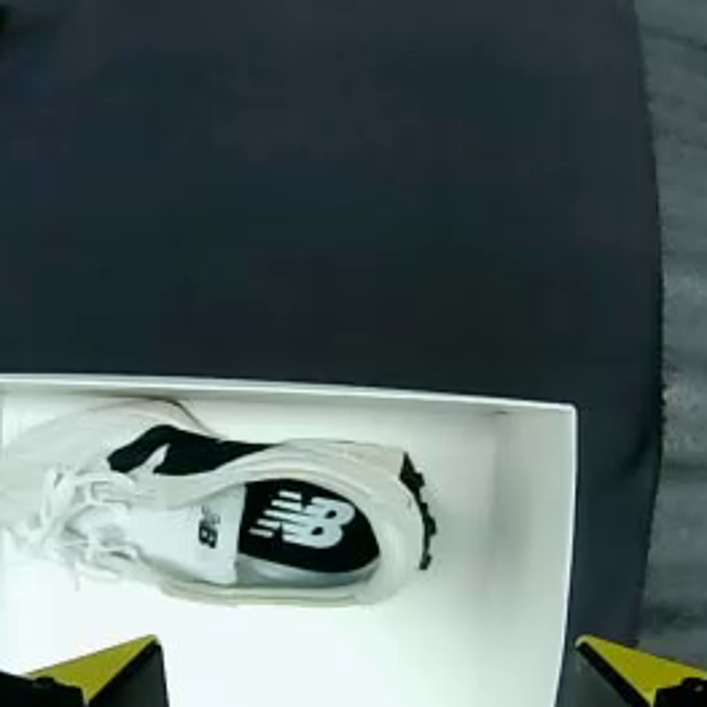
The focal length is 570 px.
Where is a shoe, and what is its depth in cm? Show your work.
Location: (122, 493)
Endpoints: (191, 598), (223, 440)
Size in the image = √((223 - 191)² + (598 - 440)²) = 161 px
Real size ≈ 8.9 cm
Distance from the camera = focal length × real size / size in the image = 570 × 8.9 / 161 = 31.5 cm
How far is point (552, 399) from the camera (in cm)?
36.0
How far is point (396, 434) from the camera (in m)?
0.363
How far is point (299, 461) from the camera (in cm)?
29.0
